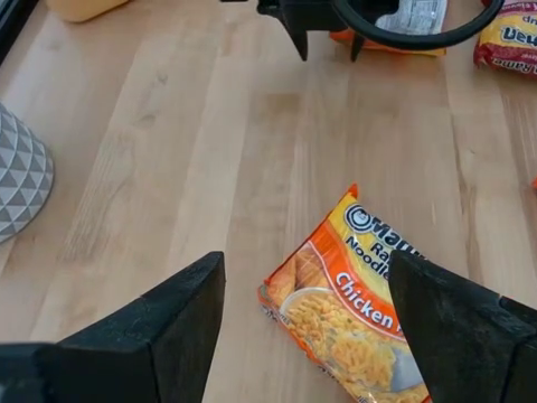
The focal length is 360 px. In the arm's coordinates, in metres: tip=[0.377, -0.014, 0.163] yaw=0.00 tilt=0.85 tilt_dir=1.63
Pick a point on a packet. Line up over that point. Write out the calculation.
Packet: at (324, 294)
Going straight down, the gripper lands at: (311, 336)
Offset right in the image: about 0.010 m
Offset up in the image: about 0.025 m
Image right, in the arm's axes = (cos(yaw), sin(yaw)) = (cos(0.00), sin(0.00)) = (1.000, 0.000)
Image up, in the arm's axes = (-sin(yaw), cos(yaw)) = (0.000, 1.000)
Move = offset right * image right + offset up * image up = 0.010 * (1.000, 0.000) + 0.025 * (0.000, 1.000) = (0.010, 0.025) m
New position = tip + move = (0.377, -0.014) + (0.010, 0.025) = (0.387, 0.011) m
Length of the move = sqrt(0.010^2 + 0.025^2) = 0.027 m
Already lined up (within 0.02 m)? 0.027 >= 0.02, so no
